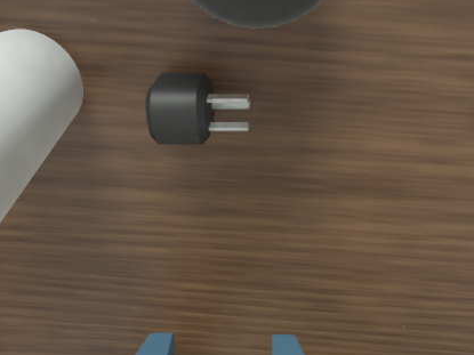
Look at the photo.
To line up with the plug, the gripper must shift left.
Measured sideways from the fingers, the position of point [45, 78] is 7.8 cm to the left.
To grasp point [423, 118], the jaws have to slide right.
